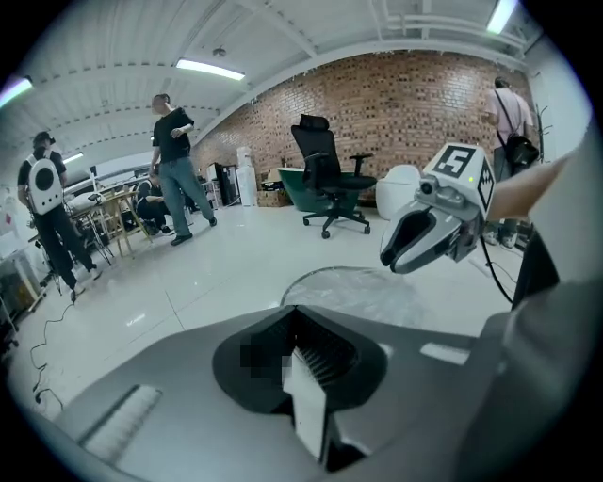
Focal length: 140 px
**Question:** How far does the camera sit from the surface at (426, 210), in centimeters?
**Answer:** about 15.4 cm

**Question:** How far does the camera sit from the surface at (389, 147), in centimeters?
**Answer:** about 155.5 cm

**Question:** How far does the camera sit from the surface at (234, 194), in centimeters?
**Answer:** about 340.4 cm

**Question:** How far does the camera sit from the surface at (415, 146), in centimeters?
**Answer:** about 135.9 cm

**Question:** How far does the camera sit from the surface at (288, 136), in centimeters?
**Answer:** about 229.6 cm

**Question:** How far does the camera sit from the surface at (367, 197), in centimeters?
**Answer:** about 198.4 cm

